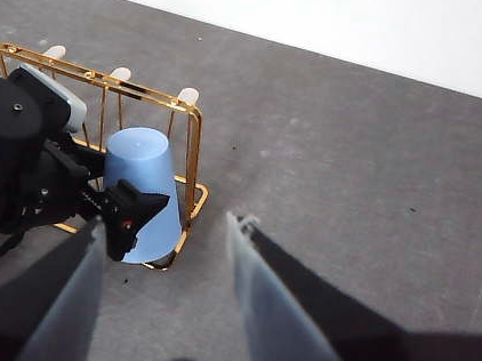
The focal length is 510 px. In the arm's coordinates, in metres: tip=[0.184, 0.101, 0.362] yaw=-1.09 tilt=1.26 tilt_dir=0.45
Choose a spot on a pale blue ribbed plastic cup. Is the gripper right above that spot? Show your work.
Pale blue ribbed plastic cup: pixel (137, 152)
Where the gripper would land: below the picture
Gap right in the picture: about -0.015 m
Gap up in the picture: about 0.245 m
Picture right, in the arm's axes = (cos(yaw), sin(yaw)) = (cos(-1.09), sin(-1.09)) = (0.462, -0.887)
Picture up, in the arm's axes = (-sin(yaw), cos(yaw)) = (0.887, 0.462)
Move = gap right * picture right + gap up * picture up = -0.015 * (0.462, -0.887) + 0.245 * (0.887, 0.462) = (0.210, 0.126) m
New position = tip + move = (0.184, 0.101) + (0.210, 0.126) = (0.394, 0.227) m
Length of the move = sqrt(0.210^2 + 0.126^2) = 0.245 m
Lined up (within 0.02 m)? 0.245 >= 0.02, so no
